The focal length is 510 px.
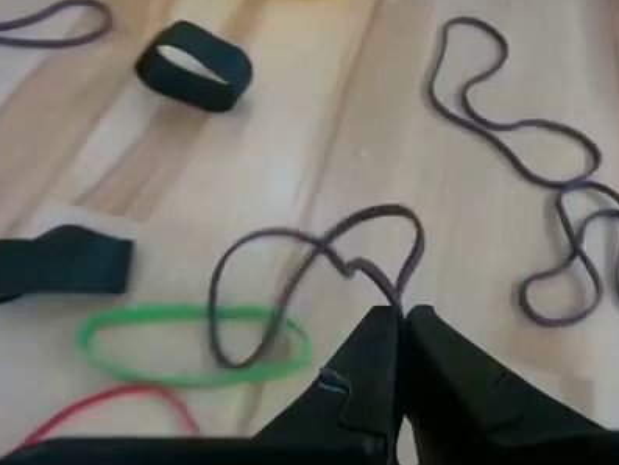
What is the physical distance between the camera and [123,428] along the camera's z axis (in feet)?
0.530

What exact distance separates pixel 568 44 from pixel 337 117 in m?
0.155

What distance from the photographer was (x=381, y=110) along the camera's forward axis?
245mm

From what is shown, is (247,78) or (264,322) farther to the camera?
(247,78)

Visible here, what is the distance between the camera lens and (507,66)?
270 millimetres

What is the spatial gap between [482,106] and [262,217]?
128 millimetres

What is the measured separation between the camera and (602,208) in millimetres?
220

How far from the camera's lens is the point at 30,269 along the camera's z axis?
167mm

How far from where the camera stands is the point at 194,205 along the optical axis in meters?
0.209

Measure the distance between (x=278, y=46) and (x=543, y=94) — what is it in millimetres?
141

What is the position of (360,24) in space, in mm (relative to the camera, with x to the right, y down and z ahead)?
(29, -115, 281)

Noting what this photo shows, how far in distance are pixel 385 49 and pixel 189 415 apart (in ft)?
0.671

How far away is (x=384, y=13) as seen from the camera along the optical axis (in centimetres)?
28.8

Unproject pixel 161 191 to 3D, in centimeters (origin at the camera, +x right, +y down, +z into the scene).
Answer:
(-5.9, -1.7, 21.2)

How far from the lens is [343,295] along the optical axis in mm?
190

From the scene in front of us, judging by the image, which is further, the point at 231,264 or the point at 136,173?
the point at 136,173

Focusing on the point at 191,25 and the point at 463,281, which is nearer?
the point at 463,281
